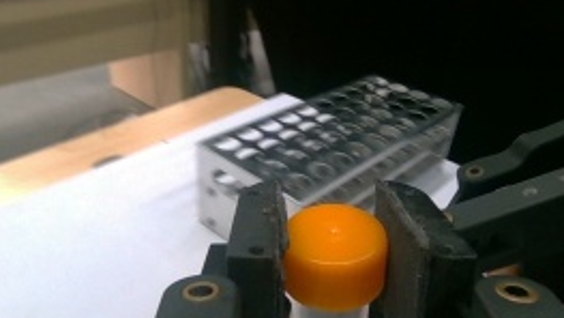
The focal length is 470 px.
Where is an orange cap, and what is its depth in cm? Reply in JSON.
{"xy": [335, 254], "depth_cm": 8.9}
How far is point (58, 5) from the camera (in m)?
1.425
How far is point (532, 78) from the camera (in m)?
0.947
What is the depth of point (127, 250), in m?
0.360
